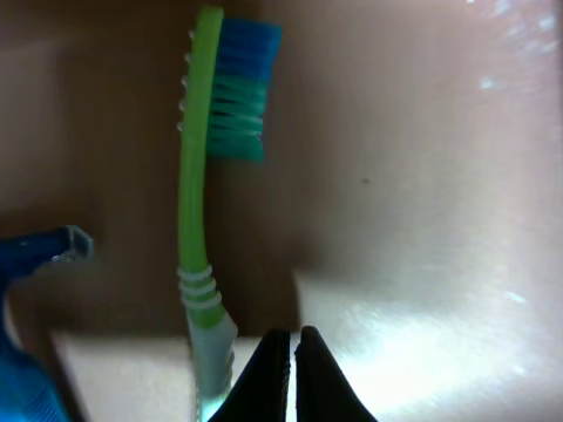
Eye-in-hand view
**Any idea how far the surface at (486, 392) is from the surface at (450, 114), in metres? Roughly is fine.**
0.08m

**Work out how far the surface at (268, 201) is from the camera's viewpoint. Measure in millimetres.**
95mm

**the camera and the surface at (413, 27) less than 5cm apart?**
No

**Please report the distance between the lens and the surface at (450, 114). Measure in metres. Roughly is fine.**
0.09m

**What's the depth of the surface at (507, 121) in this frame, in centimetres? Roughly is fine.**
9cm

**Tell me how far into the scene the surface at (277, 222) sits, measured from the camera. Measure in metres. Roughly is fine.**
0.10m

